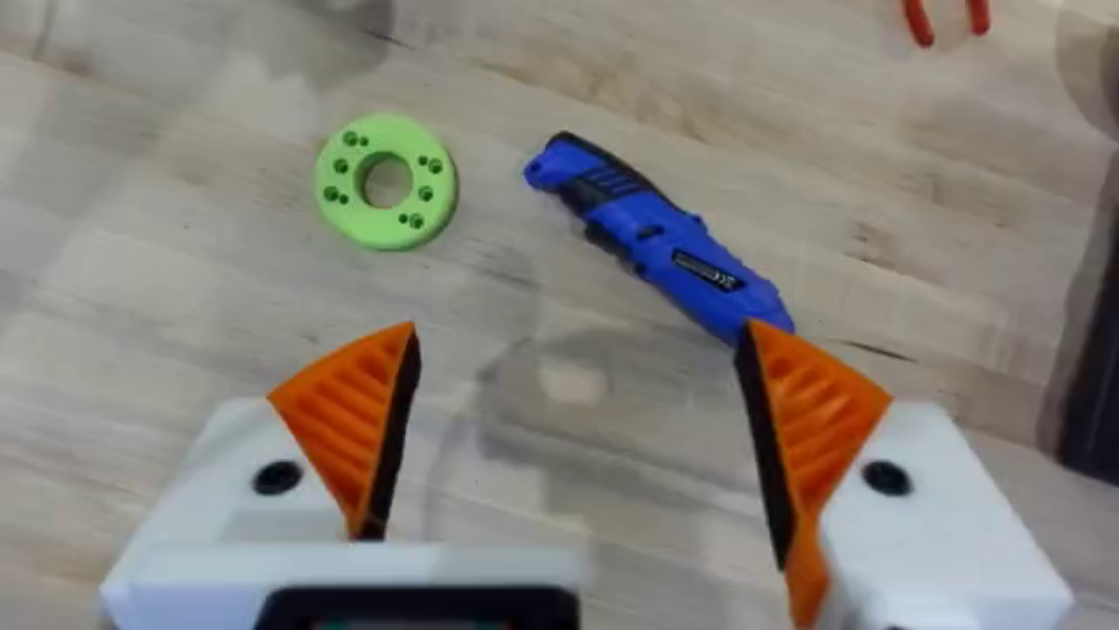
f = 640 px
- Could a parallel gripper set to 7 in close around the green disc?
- yes
